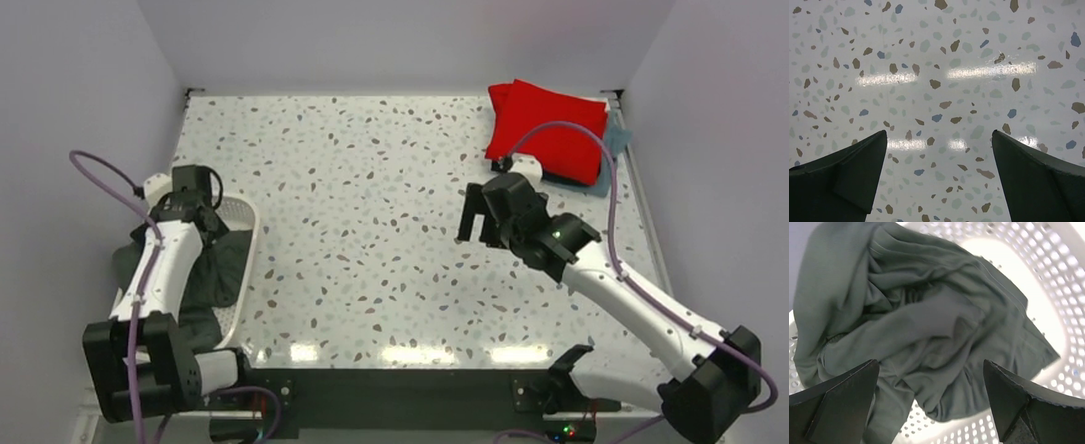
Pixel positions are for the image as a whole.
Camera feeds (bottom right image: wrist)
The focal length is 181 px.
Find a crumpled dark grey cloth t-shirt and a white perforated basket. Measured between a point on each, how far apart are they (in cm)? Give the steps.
Crumpled dark grey cloth t-shirt: at (927, 314), depth ≈ 18.0 cm
White perforated basket: at (1048, 277), depth ≈ 18.3 cm
Gap across the image ≈ 12.9 cm
Depth gap = 18.3 − 18.0 = 0.3 cm
Total distance = √(gap across the image² + depth gap²) = √(12.9² + 0.3²) = 12.9 cm
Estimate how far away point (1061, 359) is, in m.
0.208
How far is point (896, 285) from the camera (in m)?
0.182
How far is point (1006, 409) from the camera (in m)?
0.099
